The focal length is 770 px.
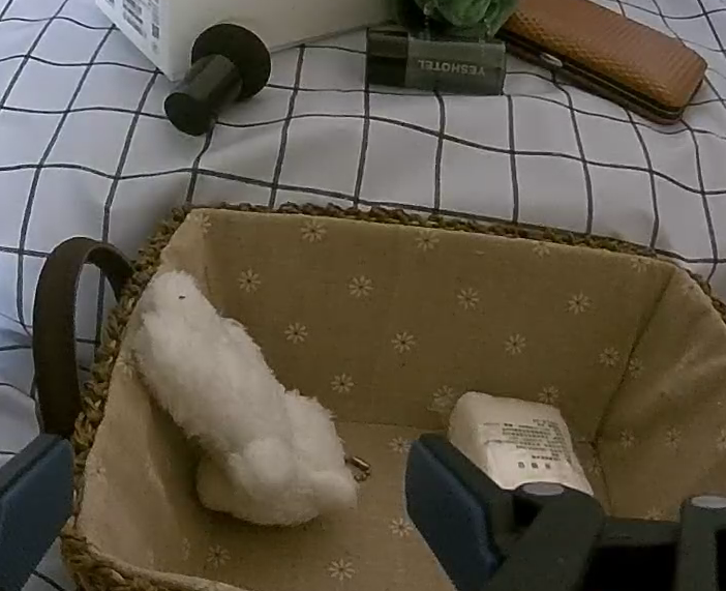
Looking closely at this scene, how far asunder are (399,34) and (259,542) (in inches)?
9.40

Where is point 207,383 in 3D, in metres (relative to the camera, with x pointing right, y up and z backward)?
(-0.048, -0.027, -0.236)

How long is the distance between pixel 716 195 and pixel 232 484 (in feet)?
0.86

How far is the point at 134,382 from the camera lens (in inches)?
8.84

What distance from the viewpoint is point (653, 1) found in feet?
1.61

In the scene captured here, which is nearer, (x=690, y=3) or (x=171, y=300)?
(x=171, y=300)

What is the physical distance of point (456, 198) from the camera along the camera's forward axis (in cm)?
32.1

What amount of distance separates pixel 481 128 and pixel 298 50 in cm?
10.7

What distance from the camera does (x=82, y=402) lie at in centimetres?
20.1

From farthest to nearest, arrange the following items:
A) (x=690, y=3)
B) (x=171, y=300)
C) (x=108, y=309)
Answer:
1. (x=690, y=3)
2. (x=108, y=309)
3. (x=171, y=300)

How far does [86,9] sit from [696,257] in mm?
335

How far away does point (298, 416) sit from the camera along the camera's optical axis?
0.27 m

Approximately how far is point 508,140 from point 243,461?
0.621ft

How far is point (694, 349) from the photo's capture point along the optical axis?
0.30 m

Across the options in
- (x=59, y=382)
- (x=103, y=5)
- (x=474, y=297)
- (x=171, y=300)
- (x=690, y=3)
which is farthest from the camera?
(x=690, y=3)

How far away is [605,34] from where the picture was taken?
15.72 inches

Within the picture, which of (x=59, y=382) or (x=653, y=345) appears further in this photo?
(x=653, y=345)

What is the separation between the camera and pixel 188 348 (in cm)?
23.3

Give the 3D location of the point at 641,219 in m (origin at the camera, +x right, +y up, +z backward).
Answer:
(0.125, 0.032, -0.328)

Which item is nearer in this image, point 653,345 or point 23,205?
point 23,205

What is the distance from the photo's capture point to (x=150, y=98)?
0.33 meters

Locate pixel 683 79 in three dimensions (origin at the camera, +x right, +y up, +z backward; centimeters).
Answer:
(17.5, 11.3, -38.1)

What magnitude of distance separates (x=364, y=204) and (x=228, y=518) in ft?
0.45
